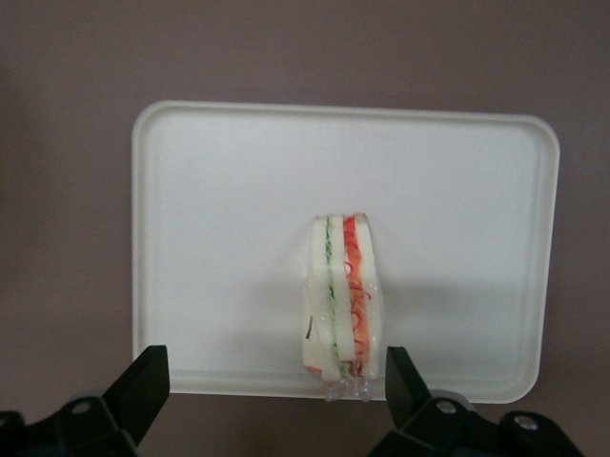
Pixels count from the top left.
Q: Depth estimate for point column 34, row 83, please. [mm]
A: 330 mm
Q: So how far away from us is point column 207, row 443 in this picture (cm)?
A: 36 cm
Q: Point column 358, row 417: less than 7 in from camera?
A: Nope
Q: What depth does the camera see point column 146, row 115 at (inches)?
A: 13 in
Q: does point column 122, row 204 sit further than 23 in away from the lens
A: Nope
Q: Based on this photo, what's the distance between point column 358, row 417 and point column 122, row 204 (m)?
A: 0.30 m
